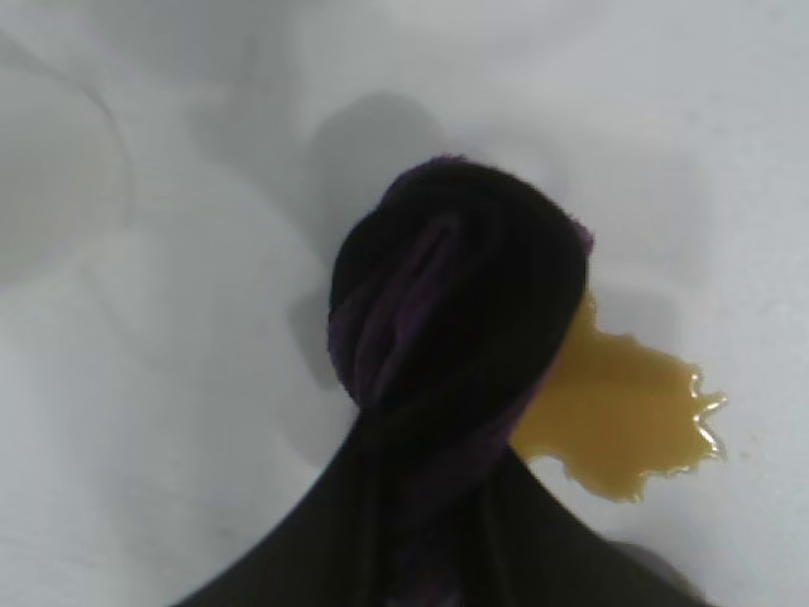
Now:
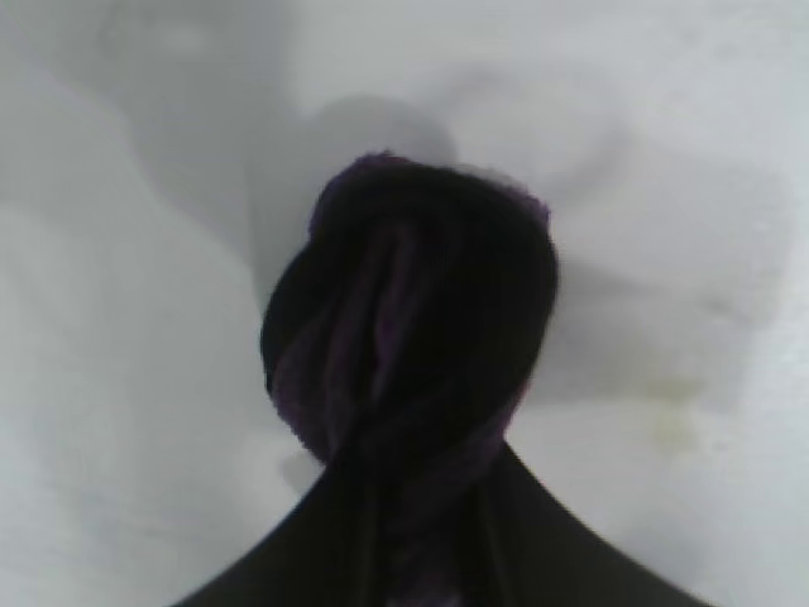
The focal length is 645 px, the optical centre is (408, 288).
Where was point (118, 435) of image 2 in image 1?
[198, 431]
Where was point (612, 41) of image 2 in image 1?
[643, 106]
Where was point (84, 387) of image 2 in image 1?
[174, 386]
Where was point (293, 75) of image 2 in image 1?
[384, 126]
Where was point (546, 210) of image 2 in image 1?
[591, 239]
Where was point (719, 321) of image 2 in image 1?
[731, 338]
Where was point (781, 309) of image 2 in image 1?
[783, 328]
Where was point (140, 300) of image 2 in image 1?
[234, 309]
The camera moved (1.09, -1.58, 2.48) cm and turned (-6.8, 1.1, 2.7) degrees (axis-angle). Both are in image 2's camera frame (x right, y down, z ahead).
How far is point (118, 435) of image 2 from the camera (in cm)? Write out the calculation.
Match in image 1: (198, 431)
Lens distortion: small
With the camera's turn undone = (198, 431) rotated by (6.8, -1.1, -2.7) degrees = (194, 363)
Parallax in x = 194 - 118 = 76 px
Pixels from centre = 194 - 408 = -214 px
Depth = (focal length * move right - pixels from centre * move ahead) / parallax = (645 * 1.09 - (-214) * 2.48) / 76 = (703.05 - (-530.72)) / 76 = 1233.77 / 76 = 16.2 cm
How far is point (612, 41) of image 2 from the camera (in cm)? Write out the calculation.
Match in image 1: (643, 106)
Lens distortion: small
With the camera's turn undone = (643, 106) rotated by (6.8, -1.1, -2.7) degrees = (628, 10)
Parallax in y = 10 - 41 = -31 px
Pixels from centre = 10 - 288 = -278 px
Depth = (focal length * move down - pixels from centre * move ahead) / parallax = (645 * (-1.58) - (-278) * 2.48) / (-31) = (-1019.1 - (-689.44)) / (-31) = -329.66 / (-31) = 10.6 cm
